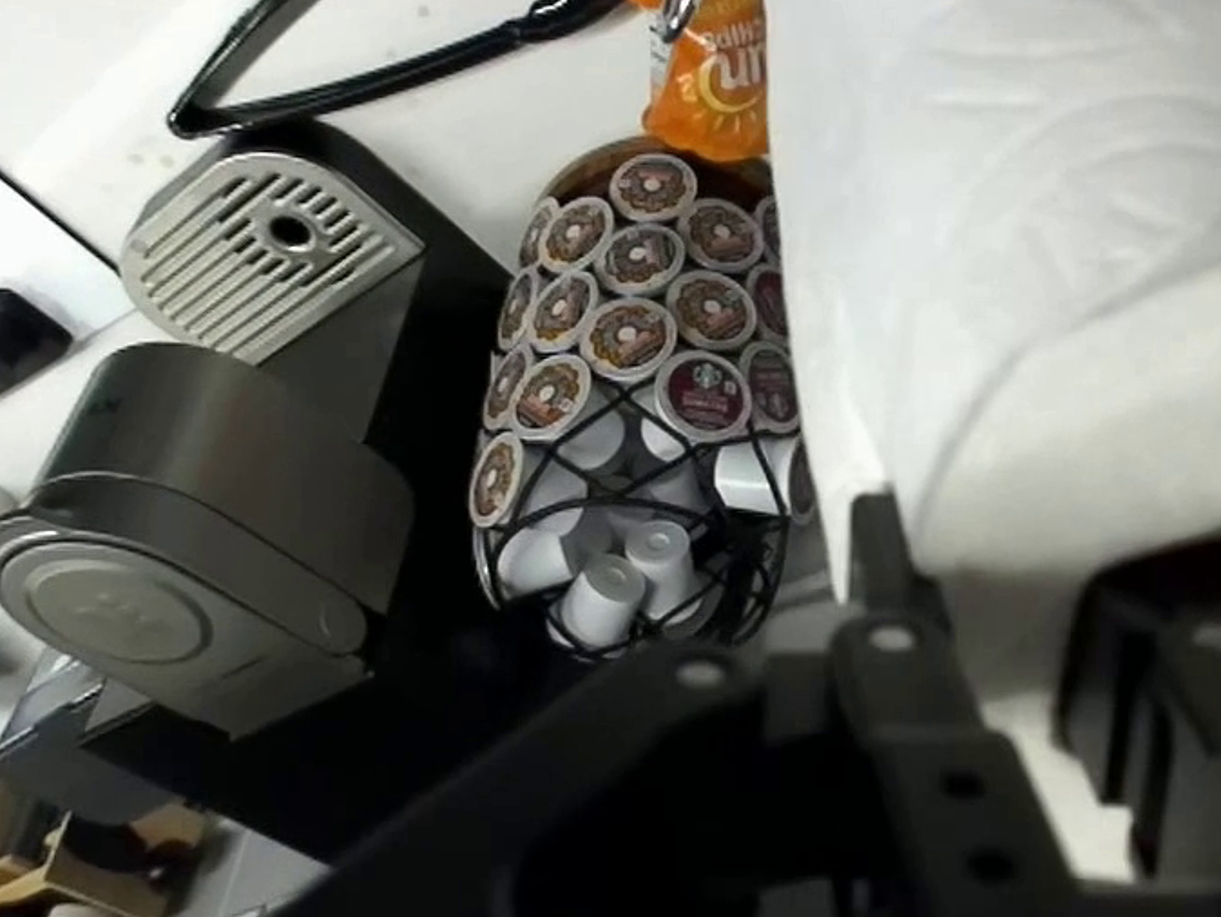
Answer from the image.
The width across the ribbed metal drip tray works out to 11.7 cm.
The 3D distance between the ribbed metal drip tray seen at (259, 247) and the paper towel seen at (1185, 301) comes to 78.7 cm.
When the paper towel seen at (1185, 301) and the ribbed metal drip tray are compared by distance to the camera, the closer is the paper towel.
